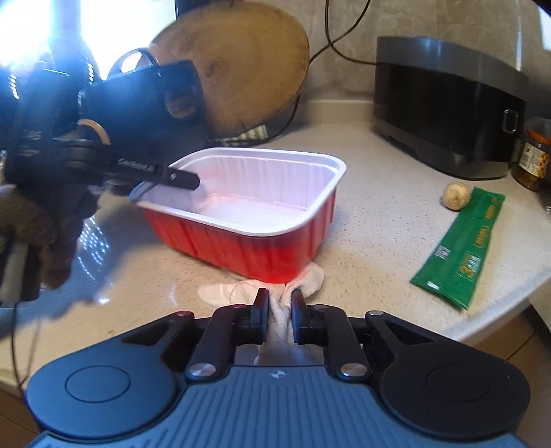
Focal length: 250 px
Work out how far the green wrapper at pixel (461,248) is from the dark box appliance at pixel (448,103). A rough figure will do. The distance of the green wrapper at pixel (461,248) from the dark box appliance at pixel (448,103) is about 25 centimeters.
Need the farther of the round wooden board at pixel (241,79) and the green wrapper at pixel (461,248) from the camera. As for the round wooden board at pixel (241,79) and the green wrapper at pixel (461,248), the farther away is the round wooden board.
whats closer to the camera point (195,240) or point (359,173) Of point (359,173) and point (195,240), the one nearer the lens is point (195,240).
